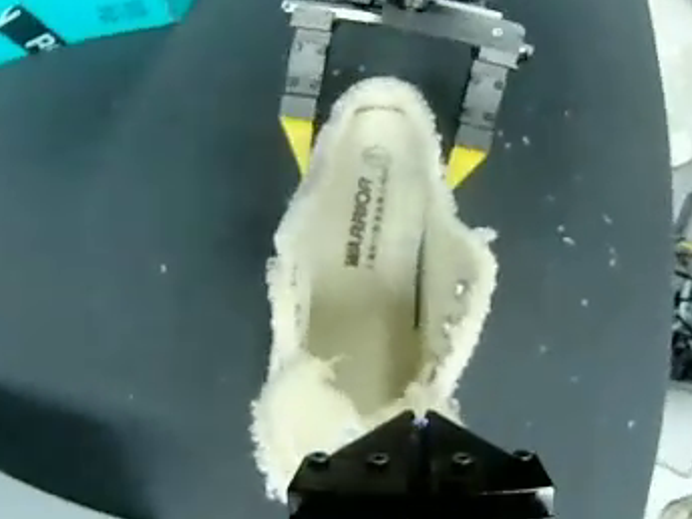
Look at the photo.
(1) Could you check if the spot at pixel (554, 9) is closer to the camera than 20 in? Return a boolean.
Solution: true
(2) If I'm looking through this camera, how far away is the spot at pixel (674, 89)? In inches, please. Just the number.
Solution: 41
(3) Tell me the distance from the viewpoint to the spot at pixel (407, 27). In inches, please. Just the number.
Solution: 8
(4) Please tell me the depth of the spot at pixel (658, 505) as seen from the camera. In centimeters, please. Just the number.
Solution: 89
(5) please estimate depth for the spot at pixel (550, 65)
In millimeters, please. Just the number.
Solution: 275
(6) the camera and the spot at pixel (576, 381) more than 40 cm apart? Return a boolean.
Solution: false
